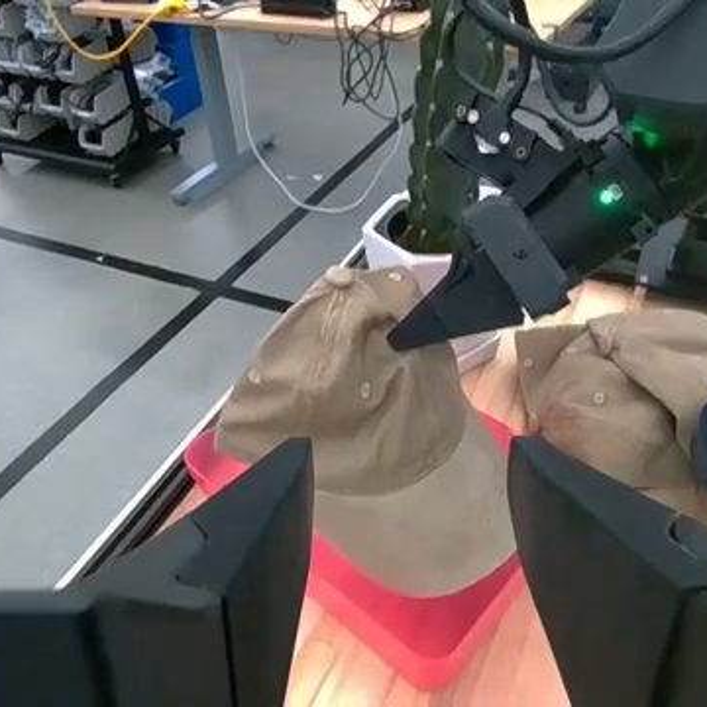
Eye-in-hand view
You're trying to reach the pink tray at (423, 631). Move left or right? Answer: Right
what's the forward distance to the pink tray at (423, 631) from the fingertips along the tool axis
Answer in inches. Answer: Around 9.8 inches
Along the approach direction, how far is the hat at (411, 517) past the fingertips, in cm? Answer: Around 21.6 centimeters
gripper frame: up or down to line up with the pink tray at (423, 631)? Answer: Down
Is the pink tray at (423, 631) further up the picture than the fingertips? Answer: No
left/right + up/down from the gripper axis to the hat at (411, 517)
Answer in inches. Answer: Right by 0.8 inches / down by 6.1 inches
